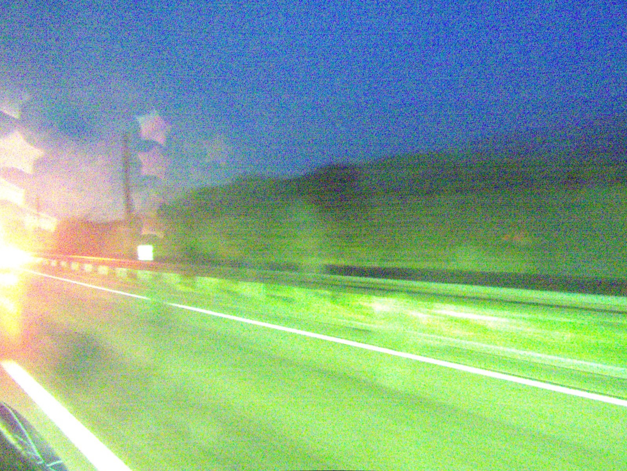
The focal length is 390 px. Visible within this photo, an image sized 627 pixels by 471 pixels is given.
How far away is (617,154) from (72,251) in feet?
82.1

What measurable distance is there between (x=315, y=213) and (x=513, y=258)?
438 centimetres

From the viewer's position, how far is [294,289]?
949 cm

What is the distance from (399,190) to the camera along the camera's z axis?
7435mm

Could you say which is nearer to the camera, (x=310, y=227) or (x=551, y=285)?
(x=551, y=285)

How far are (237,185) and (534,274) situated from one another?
25.2ft

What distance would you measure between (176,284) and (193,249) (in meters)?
1.28

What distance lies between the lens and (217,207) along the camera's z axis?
11665 mm

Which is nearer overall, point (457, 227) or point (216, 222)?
point (457, 227)

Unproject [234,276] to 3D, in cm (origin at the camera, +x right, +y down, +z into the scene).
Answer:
(-190, 96, 954)

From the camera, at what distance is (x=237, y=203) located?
11494 mm

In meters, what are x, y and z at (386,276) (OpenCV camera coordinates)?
(1.45, 0.79, 7.63)

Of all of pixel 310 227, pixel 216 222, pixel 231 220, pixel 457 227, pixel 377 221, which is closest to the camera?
pixel 457 227

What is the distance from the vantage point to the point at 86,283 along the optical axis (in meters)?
14.8

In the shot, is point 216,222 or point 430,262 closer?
point 430,262

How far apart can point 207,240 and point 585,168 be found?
999 centimetres

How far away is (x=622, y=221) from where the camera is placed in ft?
16.7

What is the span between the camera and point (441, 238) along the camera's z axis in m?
6.91

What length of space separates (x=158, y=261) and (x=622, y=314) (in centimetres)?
1406

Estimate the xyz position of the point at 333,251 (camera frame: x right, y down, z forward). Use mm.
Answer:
(446, 344, 8643)

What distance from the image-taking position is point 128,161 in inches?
1114

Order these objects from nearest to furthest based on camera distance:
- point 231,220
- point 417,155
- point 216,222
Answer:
point 417,155
point 231,220
point 216,222

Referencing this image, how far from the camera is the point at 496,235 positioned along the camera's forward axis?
626 cm
